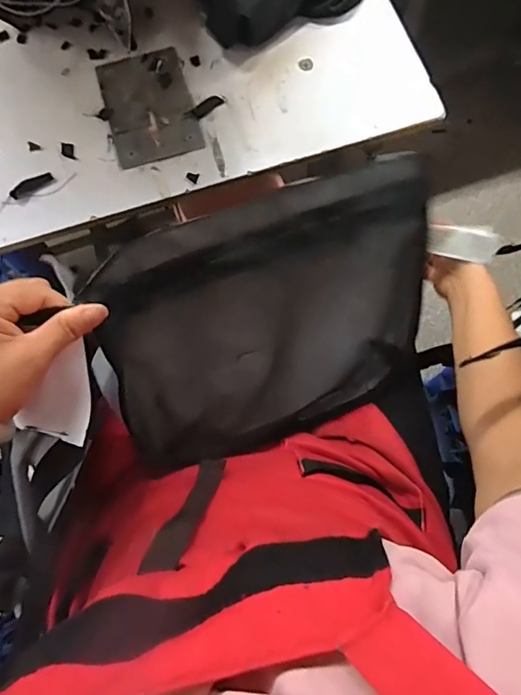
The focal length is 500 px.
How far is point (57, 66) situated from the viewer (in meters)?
0.564

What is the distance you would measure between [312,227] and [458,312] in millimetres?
192

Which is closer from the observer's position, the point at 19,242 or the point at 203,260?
the point at 203,260

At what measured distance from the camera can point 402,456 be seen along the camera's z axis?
0.528 metres

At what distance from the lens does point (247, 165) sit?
525mm

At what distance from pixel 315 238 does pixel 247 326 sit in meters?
0.112

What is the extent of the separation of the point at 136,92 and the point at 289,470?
44.0 centimetres

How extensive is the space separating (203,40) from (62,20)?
6.62 inches

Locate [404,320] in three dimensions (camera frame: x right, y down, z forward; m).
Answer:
(0.162, -0.030, 0.557)

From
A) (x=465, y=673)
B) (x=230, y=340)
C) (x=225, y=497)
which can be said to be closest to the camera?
(x=465, y=673)

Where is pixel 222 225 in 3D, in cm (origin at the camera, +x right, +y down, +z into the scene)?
(-3.5, -11.3, 45.6)

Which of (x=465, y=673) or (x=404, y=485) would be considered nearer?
(x=465, y=673)

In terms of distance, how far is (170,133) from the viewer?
0.535 m

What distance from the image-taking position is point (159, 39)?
0.569 m

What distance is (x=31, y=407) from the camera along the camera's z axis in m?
0.387

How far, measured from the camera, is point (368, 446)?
0.529 meters

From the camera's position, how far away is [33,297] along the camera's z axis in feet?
1.117

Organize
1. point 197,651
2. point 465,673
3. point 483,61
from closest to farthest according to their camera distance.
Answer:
point 465,673, point 197,651, point 483,61

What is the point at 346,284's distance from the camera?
51.7cm

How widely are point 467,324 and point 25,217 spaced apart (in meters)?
0.481

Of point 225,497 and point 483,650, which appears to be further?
point 225,497

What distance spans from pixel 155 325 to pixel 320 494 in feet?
0.698

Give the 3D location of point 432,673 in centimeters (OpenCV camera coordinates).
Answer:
(7.1, 13.5, 20.5)
